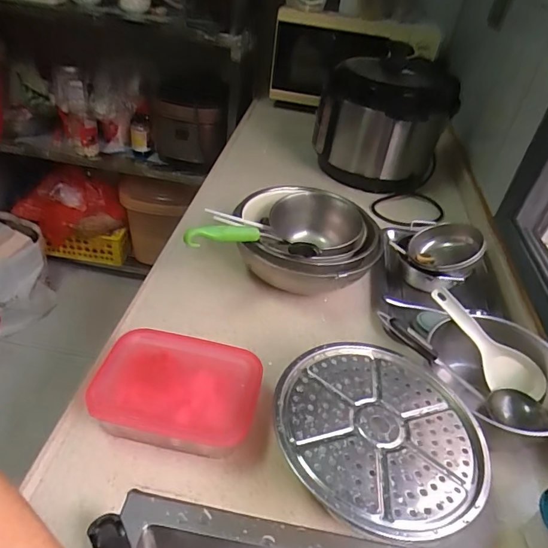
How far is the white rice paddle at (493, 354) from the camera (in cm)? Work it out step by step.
Opposite edges: (431, 296), (546, 391)
Physical span ~ 20.4 cm
Span in pixels = sqrt((546 - 431)**2 + (391 - 296)**2) = 149 px
Focal length ~ 440 px
Depth = focal length * physical span / span in pixels = 440 * 20.4 / 149 = 60.2 cm
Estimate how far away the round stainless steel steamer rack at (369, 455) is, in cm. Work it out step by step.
Opposite edges: (278, 441), (486, 441)
Physical span ~ 20.9 cm
Span in pixels = 486 - 278 = 208 px
Depth = focal length * physical span / span in pixels = 440 * 20.9 / 208 = 44.2 cm
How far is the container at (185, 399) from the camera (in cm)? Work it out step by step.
Opposite edges: (93, 375), (255, 412)
Physical span ~ 19.5 cm
Span in pixels = sqrt((255 - 93)**2 + (412 - 375)**2) = 166 px
Depth = focal length * physical span / span in pixels = 440 * 19.5 / 166 = 51.7 cm
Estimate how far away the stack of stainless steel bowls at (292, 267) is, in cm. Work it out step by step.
Opposite edges: (237, 244), (383, 244)
Physical span ~ 23.8 cm
Span in pixels = 383 - 237 = 146 px
Depth = focal length * physical span / span in pixels = 440 * 23.8 / 146 = 71.7 cm
